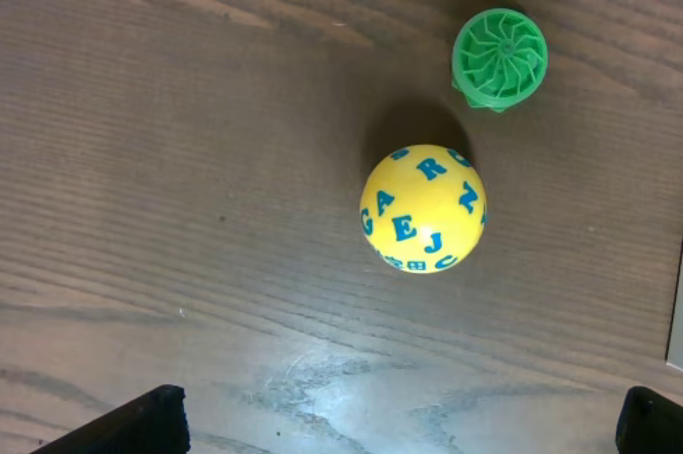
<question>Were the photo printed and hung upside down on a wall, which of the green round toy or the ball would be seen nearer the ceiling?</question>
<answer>the ball</answer>
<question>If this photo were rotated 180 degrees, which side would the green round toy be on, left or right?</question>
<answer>left</answer>
